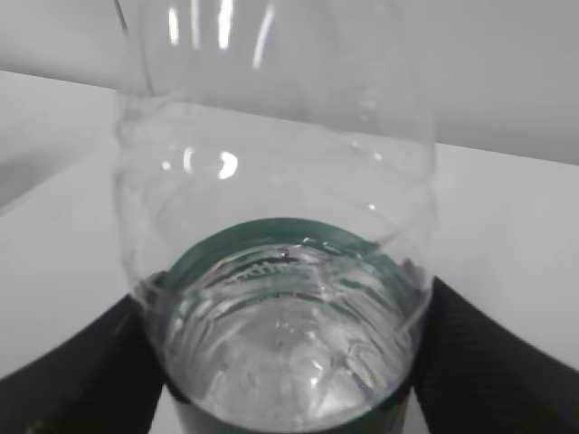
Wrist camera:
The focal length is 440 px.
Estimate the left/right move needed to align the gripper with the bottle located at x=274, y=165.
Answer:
Left: 0.5 centimeters.
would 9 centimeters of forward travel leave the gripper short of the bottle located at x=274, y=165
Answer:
Yes.
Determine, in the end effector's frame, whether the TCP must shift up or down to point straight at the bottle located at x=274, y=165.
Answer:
Down.
